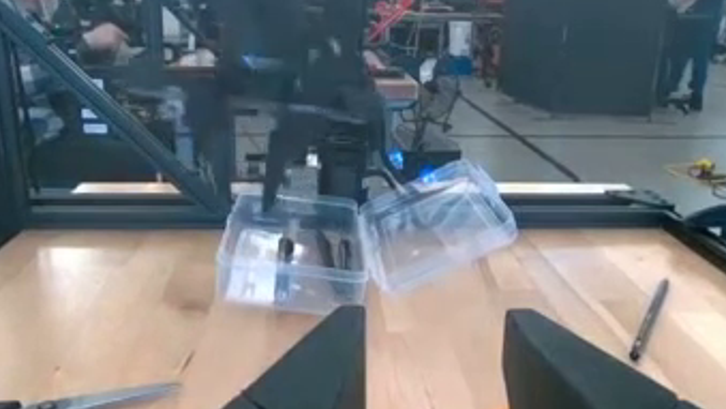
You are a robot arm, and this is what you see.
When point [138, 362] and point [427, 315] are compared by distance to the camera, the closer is point [138, 362].
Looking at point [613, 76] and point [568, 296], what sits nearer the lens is point [568, 296].
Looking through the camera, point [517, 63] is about 5.5 m away.
